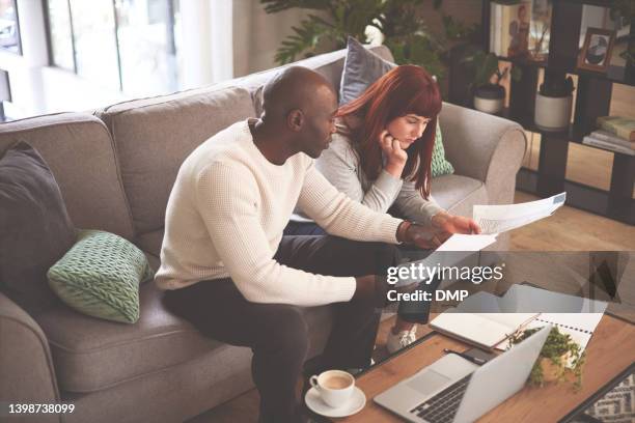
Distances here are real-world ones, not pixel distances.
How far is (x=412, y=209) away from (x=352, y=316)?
0.46 meters

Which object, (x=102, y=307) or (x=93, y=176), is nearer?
(x=102, y=307)

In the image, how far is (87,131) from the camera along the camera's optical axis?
230 centimetres

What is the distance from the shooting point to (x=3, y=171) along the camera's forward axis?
1.99m

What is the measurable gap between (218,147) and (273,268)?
11.9 inches

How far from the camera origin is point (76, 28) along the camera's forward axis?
419 centimetres

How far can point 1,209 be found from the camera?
191 cm

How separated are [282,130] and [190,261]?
39 cm

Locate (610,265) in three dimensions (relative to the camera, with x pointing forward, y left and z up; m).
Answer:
(3.12, -1.10, -0.20)

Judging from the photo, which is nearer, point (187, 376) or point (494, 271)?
point (187, 376)

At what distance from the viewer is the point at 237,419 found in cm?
224

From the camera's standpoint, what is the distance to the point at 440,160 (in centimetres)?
290

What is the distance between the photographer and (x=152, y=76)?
4.09 m

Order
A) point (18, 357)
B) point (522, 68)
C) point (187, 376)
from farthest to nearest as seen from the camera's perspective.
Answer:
point (522, 68), point (187, 376), point (18, 357)

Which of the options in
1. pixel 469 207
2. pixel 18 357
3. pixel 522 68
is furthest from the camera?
pixel 522 68

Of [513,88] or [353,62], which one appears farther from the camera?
[513,88]

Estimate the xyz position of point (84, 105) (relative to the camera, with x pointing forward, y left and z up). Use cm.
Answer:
(428, 120, 55)

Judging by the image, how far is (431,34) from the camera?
152 inches

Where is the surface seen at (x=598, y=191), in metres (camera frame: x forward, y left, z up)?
(3.74, -1.26, 0.09)

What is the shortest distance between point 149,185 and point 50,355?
708 mm

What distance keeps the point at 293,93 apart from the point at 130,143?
0.70 metres

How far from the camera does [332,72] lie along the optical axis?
2.91 m

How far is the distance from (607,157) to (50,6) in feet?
9.53
